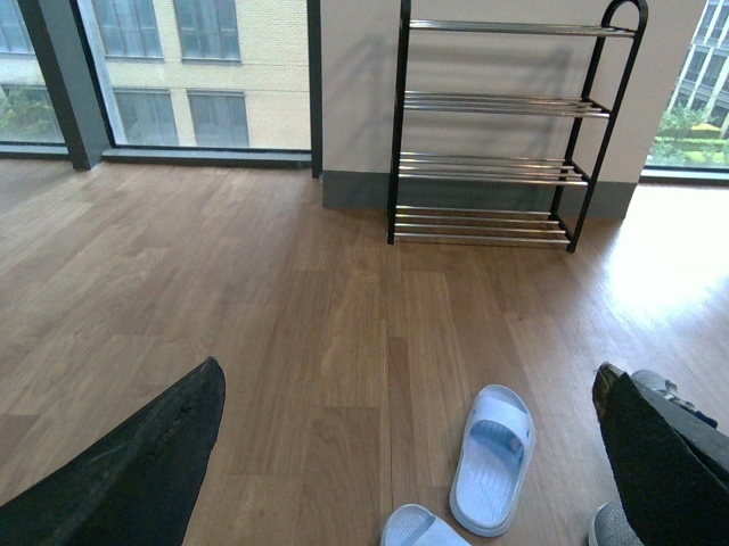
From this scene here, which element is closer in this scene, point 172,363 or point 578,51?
point 172,363

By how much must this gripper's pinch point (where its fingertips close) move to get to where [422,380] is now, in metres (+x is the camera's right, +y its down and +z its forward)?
(0.091, 0.153, 0.681)

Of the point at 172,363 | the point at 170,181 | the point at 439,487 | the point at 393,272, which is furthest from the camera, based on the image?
the point at 170,181

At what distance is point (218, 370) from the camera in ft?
0.320

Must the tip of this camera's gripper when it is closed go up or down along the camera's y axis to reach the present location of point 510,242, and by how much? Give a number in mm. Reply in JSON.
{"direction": "up", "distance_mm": 118}

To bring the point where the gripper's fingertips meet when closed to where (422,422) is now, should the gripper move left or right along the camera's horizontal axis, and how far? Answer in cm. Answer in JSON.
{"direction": "right", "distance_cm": 8.2}

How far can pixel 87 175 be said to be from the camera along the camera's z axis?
1.606 meters

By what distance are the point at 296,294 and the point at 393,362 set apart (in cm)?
28.9

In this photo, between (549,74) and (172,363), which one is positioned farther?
(549,74)

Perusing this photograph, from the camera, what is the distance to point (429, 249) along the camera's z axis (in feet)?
3.820

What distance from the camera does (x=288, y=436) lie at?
684 mm

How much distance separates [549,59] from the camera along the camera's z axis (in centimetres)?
117.5

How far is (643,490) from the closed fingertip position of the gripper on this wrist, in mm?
50

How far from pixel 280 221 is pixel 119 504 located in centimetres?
127.1

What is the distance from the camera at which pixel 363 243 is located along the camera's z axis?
46.65 inches

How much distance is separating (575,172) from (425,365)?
84.3cm

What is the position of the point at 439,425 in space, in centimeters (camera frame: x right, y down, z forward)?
(11.7, 22.9, 70.9)

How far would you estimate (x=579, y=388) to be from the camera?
770 millimetres

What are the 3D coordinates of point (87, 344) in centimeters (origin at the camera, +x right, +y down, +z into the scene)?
(-51.9, 12.1, 84.5)

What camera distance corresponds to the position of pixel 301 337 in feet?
2.856

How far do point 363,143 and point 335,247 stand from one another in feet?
1.147

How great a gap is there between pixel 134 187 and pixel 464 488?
141.5 cm

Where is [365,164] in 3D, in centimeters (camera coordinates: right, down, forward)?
(0.4, -34.2, 134.9)

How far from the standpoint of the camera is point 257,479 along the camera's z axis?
0.624 metres

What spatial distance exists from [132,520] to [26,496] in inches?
0.57

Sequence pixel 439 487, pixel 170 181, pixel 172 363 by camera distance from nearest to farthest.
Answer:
1. pixel 439 487
2. pixel 172 363
3. pixel 170 181

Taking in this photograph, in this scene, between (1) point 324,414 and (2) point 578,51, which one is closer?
(1) point 324,414
